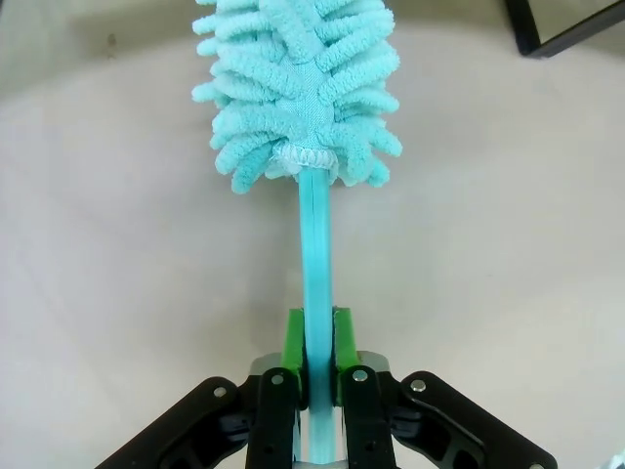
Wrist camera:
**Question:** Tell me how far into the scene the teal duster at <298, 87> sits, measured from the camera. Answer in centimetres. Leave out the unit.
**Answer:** 10.5

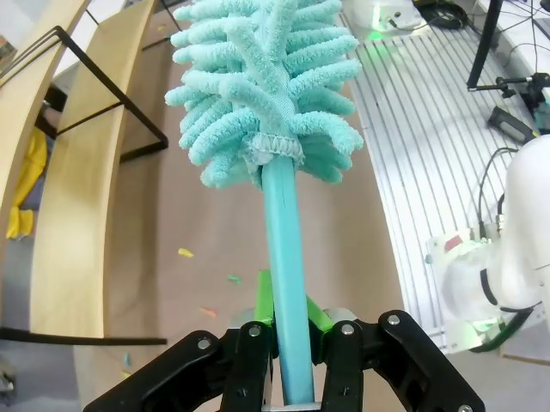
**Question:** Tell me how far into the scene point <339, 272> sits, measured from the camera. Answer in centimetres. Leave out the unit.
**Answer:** 47.2

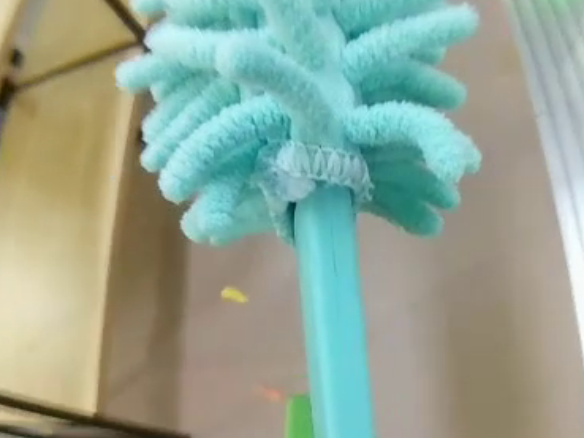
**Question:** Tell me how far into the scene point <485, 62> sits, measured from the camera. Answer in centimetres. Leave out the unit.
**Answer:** 65.2

